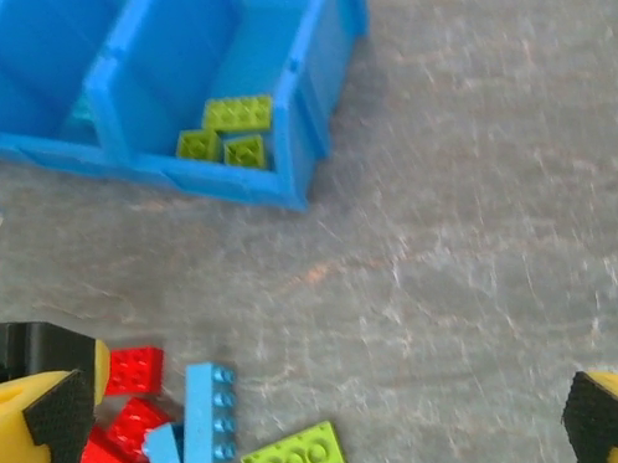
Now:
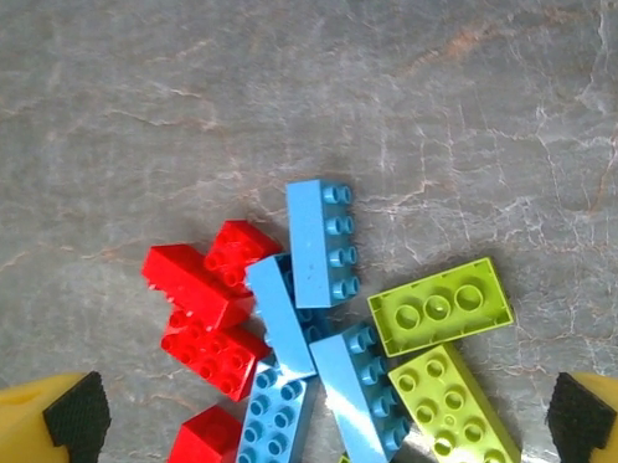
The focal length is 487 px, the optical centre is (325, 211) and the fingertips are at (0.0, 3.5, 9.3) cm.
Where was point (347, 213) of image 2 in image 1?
[231, 391]
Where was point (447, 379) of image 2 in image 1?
out of view
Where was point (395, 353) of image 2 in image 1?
out of view
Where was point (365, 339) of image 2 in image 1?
out of view
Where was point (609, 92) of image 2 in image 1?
[401, 310]
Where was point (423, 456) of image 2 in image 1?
out of view
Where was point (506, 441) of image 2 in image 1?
out of view
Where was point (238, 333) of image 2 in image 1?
out of view
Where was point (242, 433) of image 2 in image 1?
out of view
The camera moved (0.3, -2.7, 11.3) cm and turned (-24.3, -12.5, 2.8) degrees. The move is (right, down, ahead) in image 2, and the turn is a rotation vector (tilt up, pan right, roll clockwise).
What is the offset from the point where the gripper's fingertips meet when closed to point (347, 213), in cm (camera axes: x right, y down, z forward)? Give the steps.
In image 1: (231, 391)
Lens distortion: small
Without the rotation = (231, 391) rotated by (24.3, 12.5, -2.8) degrees = (346, 177)
Shift in y = 177 - 213 = -36 px
Pixels from centre = 177 - 211 = -34 px
Depth = (focal length * move down - pixels from centre * move ahead) / shift = (487 * (-2.7) - (-34) * 11.3) / (-36) = (-1314.9 - (-384.2)) / (-36) = -930.7 / (-36) = 25.9 cm
Right of the camera = (x - centre x) * depth / focal length = (347 - 325) * 25.9 / 487 = 1.2 cm
Down from the camera = (y - centre y) * depth / focal length = (213 - 211) * 25.9 / 487 = 0.1 cm
Offset = (right, down, depth) - fingertips = (1.2, 0.1, 25.9) - (0.0, 3.5, 9.3) = (1.2, -3.4, 16.6) cm
Between the fingers? no
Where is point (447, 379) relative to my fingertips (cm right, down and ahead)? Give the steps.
In image 1: out of view, so can't triangulate
Depth: about 22.6 cm
Right of the camera = (x - centre x) * depth / focal length = (447 - 325) * 22.6 / 487 = 5.7 cm
Down from the camera = (y - centre y) * depth / focal length = (379 - 211) * 22.6 / 487 = 7.8 cm
Offset = (right, down, depth) - fingertips = (5.7, 7.8, 22.6) - (0.0, 3.5, 9.3) = (5.7, 4.3, 13.3) cm
Between the fingers? no
